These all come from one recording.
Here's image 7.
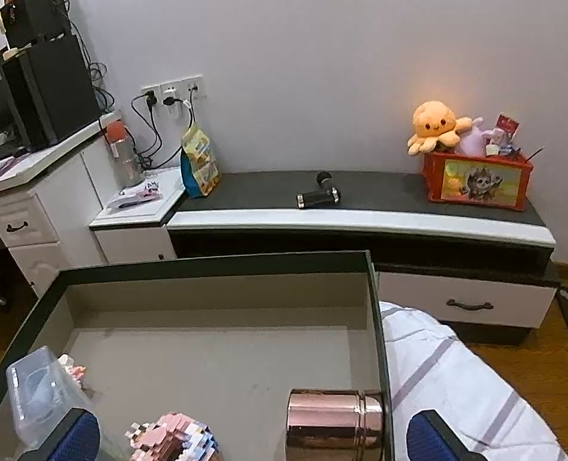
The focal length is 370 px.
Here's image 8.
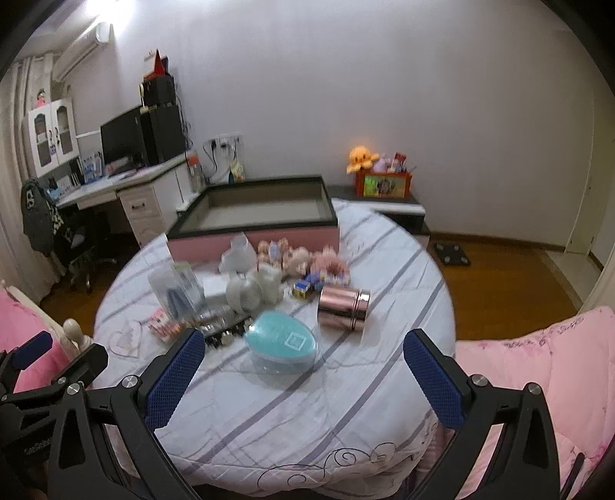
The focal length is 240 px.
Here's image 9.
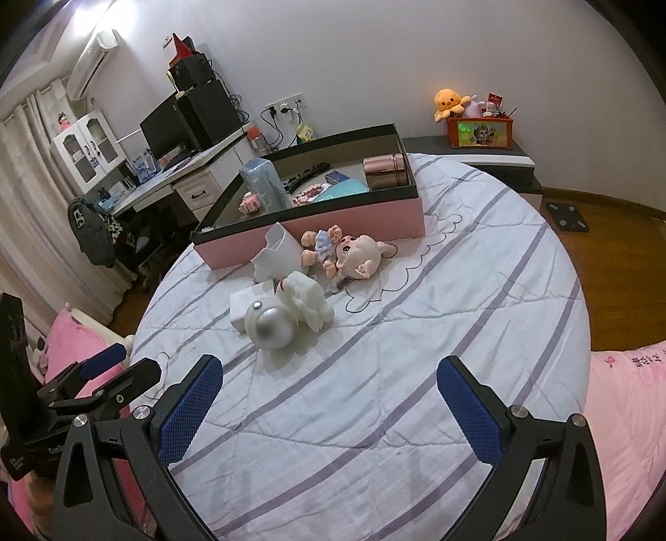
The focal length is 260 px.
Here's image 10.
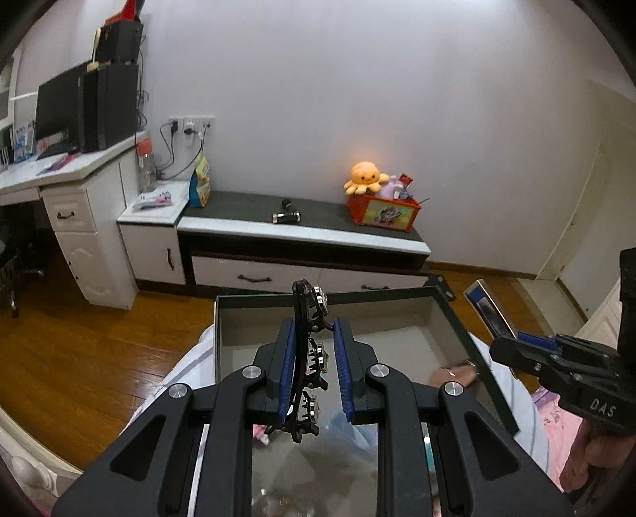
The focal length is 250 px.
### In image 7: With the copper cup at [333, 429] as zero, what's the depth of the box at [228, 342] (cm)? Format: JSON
{"estimate_cm": 11}

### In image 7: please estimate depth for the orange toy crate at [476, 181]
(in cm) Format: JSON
{"estimate_cm": 99}

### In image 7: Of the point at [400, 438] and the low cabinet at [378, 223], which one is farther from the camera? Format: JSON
{"estimate": "low cabinet at [378, 223]"}

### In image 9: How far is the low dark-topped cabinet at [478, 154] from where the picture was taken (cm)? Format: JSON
{"estimate_cm": 90}

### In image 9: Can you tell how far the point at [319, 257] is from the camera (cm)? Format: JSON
{"estimate_cm": 24}

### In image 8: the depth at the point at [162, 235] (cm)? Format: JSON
{"estimate_cm": 46}

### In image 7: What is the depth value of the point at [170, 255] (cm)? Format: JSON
{"estimate_cm": 116}

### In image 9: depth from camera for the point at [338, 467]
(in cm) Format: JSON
{"estimate_cm": 14}

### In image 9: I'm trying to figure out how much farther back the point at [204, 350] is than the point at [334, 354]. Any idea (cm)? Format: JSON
{"estimate_cm": 4}

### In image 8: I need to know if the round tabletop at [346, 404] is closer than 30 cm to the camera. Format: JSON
{"estimate": true}

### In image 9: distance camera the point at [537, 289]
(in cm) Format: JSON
{"estimate_cm": 16}

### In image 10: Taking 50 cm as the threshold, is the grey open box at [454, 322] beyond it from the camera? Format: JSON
{"estimate": false}

